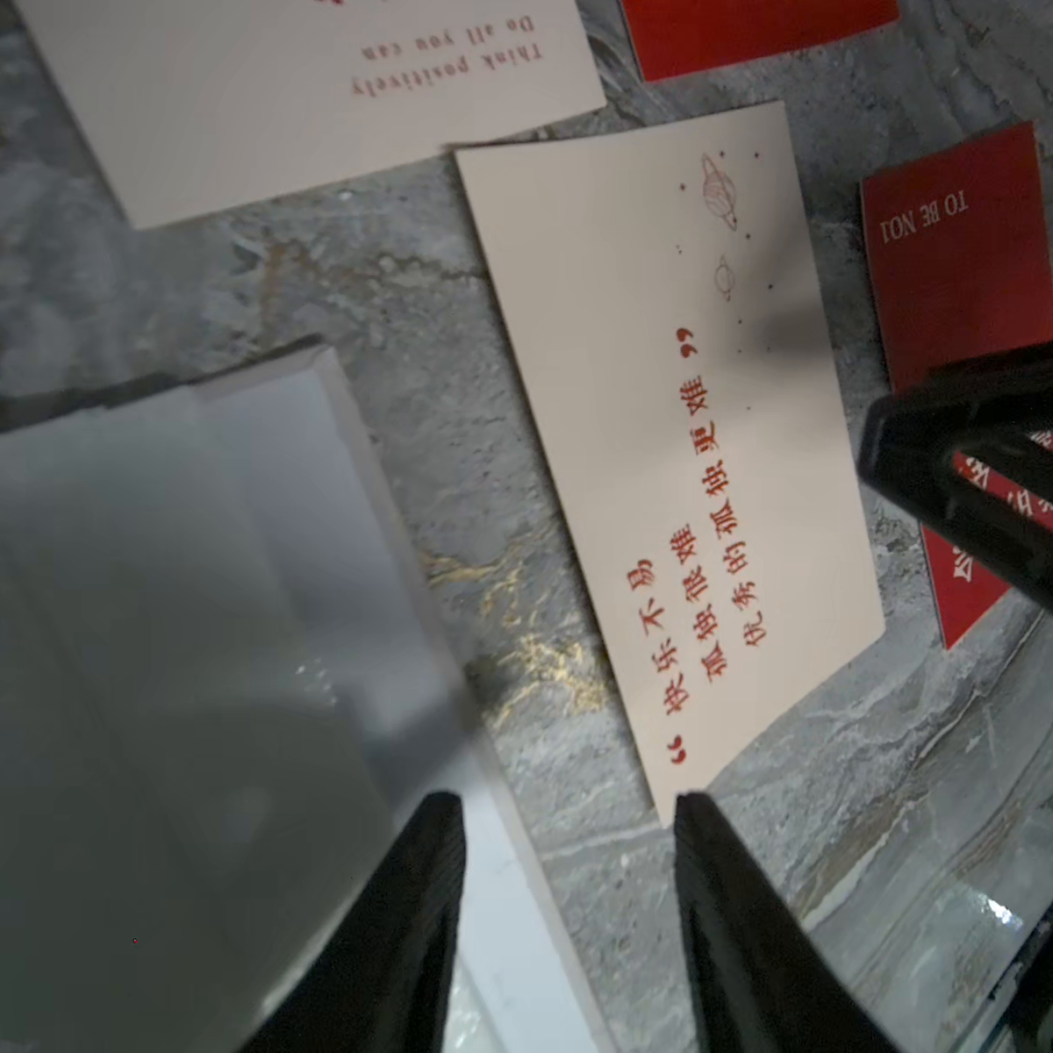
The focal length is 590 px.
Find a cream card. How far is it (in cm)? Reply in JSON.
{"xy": [642, 232], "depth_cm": 13.3}
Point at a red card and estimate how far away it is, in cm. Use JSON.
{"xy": [952, 213], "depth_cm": 18.7}
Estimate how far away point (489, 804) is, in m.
0.12
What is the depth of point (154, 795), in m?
0.09
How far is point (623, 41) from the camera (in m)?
0.13
